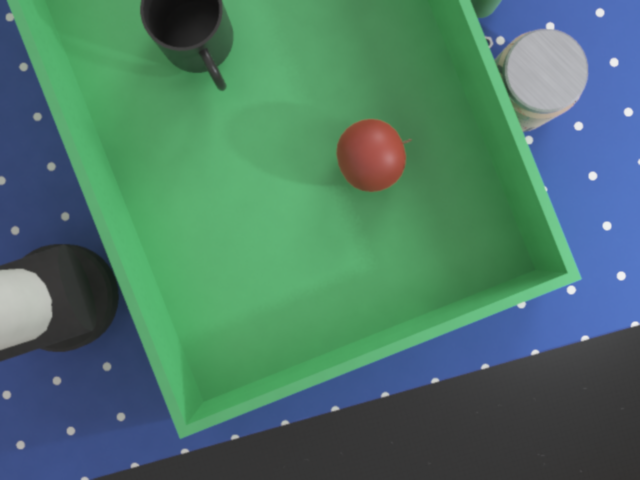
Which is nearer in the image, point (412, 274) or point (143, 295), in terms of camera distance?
point (143, 295)

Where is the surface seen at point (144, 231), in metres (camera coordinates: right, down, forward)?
(-0.187, -0.009, 0.890)

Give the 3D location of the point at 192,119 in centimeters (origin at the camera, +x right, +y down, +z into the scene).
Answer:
(-13.6, -12.9, 89.1)

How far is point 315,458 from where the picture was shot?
5.158ft

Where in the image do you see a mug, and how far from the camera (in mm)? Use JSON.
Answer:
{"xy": [188, 31], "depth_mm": 888}

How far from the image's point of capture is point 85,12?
2.927 feet

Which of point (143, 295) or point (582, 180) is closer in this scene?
point (143, 295)

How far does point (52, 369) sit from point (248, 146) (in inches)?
12.49

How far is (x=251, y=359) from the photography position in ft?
2.914

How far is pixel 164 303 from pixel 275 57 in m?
0.288

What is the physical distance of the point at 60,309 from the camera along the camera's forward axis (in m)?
0.740

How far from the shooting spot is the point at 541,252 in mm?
837

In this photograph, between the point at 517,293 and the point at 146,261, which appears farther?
the point at 146,261

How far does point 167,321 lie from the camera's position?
86.8 centimetres

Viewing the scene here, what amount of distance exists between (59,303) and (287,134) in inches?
11.83

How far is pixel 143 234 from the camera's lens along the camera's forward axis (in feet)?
2.919

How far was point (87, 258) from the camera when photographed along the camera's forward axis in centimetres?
85.7

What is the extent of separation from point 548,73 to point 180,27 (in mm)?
385
